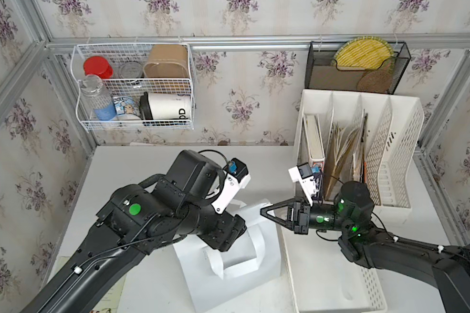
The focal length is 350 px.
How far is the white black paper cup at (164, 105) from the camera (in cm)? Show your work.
Physical size: about 13.7 cm
Edges: (138, 105), (190, 105)
Apparent size = 190 - 138 = 52 px
Depth = focal length * physical size / apparent size = 350 * 13.7 / 52 = 92.2 cm
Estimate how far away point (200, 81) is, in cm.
108.8
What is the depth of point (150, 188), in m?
0.500
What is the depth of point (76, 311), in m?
0.405
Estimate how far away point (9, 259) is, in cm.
82.6
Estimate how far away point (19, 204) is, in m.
0.894
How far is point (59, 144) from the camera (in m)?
1.066
